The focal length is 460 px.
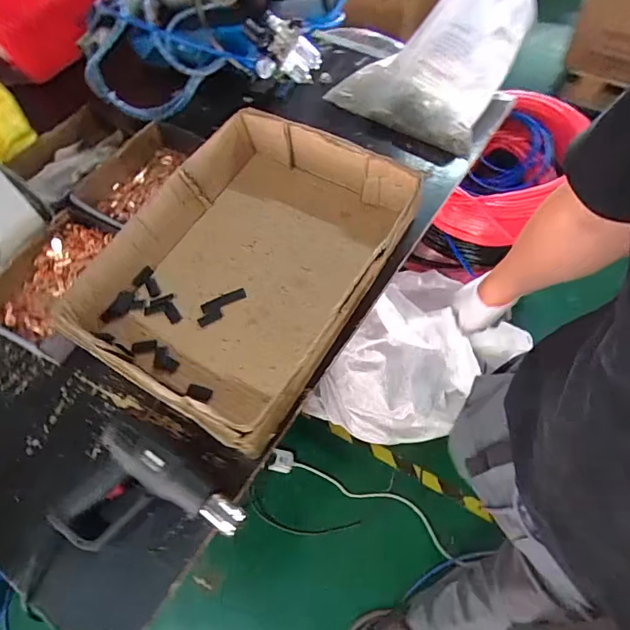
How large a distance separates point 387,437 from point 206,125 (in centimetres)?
95.8

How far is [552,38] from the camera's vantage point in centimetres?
218.3

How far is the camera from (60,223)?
0.823 meters

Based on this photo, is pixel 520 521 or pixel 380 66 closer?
pixel 520 521

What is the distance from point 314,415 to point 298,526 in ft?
1.067

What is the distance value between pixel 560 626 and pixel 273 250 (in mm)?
658

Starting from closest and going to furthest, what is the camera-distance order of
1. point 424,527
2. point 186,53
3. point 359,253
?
point 359,253, point 186,53, point 424,527

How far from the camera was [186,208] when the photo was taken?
32.32 inches

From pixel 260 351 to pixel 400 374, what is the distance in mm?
569

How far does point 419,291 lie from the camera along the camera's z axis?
4.159ft

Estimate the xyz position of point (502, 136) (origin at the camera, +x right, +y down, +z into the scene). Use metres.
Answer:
(0.511, -0.485, 1.239)

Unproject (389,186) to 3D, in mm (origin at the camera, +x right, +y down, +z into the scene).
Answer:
(132, -227, 807)

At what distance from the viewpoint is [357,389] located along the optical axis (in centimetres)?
120.7

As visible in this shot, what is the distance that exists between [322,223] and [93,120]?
51.3 cm

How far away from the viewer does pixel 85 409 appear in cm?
72.5

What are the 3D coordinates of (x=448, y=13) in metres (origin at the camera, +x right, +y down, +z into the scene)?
(0.256, -0.576, 0.871)

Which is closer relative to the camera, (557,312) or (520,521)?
(520,521)

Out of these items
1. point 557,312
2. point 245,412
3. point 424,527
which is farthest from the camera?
point 424,527

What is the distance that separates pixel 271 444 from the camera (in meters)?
0.690

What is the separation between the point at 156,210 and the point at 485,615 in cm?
86.4

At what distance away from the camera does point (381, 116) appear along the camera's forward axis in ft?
3.091

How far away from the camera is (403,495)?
1.339 metres
